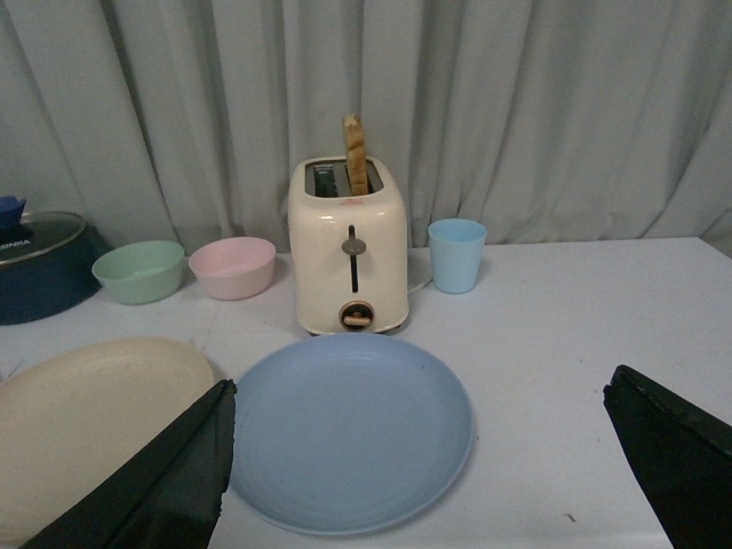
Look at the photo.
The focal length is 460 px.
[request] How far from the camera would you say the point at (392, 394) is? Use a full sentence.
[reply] In camera coordinates, the point at (392, 394) has a depth of 17.7 inches.
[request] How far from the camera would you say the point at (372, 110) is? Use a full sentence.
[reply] In camera coordinates, the point at (372, 110) has a depth of 22.9 inches.
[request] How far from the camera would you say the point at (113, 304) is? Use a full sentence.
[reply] In camera coordinates, the point at (113, 304) has a depth of 24.3 inches.
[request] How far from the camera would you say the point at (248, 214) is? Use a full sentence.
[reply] In camera coordinates, the point at (248, 214) has a depth of 26.6 inches.
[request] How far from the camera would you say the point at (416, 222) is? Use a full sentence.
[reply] In camera coordinates, the point at (416, 222) has a depth of 27.4 inches.
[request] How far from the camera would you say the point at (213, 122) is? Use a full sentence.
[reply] In camera coordinates, the point at (213, 122) has a depth of 23.6 inches.
